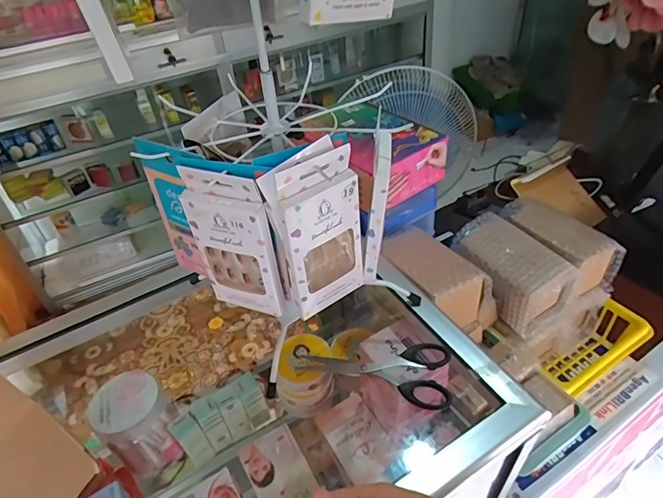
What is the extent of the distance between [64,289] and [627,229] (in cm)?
197.1

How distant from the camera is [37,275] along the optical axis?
6.007ft

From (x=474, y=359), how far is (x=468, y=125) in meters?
0.86

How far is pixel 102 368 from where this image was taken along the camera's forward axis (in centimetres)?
166.9

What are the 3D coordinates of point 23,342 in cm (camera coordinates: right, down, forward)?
(-35.8, 10.8, 52.0)

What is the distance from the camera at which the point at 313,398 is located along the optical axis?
2.031 ft

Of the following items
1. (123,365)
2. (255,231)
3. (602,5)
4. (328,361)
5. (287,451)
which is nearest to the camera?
(255,231)

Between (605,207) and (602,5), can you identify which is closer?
(602,5)

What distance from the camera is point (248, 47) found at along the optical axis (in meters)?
1.61

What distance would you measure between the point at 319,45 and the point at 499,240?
145.6 centimetres

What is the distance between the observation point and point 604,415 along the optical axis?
63.8cm

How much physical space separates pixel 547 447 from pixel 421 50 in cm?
188.3

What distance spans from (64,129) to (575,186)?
160.8 centimetres

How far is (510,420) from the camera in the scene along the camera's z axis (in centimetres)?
42.1

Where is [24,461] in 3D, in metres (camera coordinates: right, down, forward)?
(-0.224, 0.155, 0.327)

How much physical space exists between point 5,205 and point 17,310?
1.483 ft

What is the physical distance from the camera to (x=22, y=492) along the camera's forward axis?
12.98 inches

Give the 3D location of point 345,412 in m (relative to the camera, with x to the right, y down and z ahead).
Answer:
(0.019, 0.222, 0.610)

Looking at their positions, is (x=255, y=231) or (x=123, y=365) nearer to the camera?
(x=255, y=231)

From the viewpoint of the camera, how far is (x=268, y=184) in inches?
12.53

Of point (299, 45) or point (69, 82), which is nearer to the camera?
point (69, 82)

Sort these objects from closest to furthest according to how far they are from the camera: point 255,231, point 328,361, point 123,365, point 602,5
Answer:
point 255,231
point 328,361
point 602,5
point 123,365

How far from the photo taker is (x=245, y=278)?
1.265 ft
